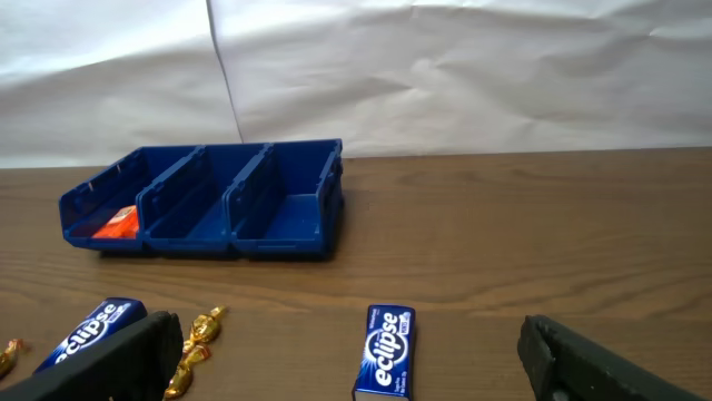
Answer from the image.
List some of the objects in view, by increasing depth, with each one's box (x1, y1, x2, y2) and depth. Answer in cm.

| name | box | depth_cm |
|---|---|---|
| blue eclipse gum box | [353, 304, 415, 401] | 24.6 |
| blue eclipse gum box | [34, 297, 147, 373] | 31.5 |
| blue plastic bin | [59, 146, 195, 251] | 42.5 |
| orange candy packet | [92, 205, 139, 238] | 43.4 |
| blue plastic bin | [138, 144, 268, 253] | 44.9 |
| blue plastic bin | [226, 139, 343, 255] | 50.8 |

